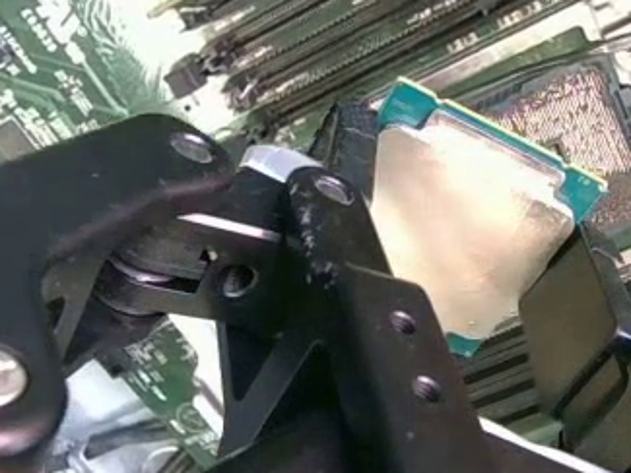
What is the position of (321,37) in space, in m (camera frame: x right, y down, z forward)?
(0.002, -0.049, 0.191)

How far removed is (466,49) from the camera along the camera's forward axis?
0.190 m

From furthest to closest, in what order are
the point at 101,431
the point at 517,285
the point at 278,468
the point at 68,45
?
the point at 101,431, the point at 68,45, the point at 517,285, the point at 278,468

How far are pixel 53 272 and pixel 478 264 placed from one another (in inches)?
3.54

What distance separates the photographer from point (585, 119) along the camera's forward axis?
19.1 cm

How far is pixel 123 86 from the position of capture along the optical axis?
20.6cm

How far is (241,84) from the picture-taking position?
0.194 m

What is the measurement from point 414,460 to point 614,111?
0.149 meters

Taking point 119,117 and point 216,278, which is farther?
point 119,117

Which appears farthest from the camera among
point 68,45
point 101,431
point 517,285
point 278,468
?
point 101,431

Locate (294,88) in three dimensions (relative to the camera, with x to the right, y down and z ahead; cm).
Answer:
(-0.5, -3.8, 19.8)

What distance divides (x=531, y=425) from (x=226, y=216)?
172mm

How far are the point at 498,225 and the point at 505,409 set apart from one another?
0.115 meters

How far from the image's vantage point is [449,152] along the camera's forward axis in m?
0.138

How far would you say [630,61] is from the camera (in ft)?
0.589

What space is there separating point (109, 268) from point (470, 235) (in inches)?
2.79

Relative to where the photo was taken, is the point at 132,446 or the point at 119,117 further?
the point at 132,446

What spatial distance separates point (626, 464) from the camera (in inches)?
3.77

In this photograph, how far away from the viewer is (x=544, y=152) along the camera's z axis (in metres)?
0.138

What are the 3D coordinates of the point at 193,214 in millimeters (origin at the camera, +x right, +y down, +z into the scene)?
(-16, -3, 103)

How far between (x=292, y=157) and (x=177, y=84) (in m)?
0.068

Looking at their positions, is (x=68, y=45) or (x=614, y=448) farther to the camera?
(x=68, y=45)

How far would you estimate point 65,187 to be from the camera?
0.089 metres
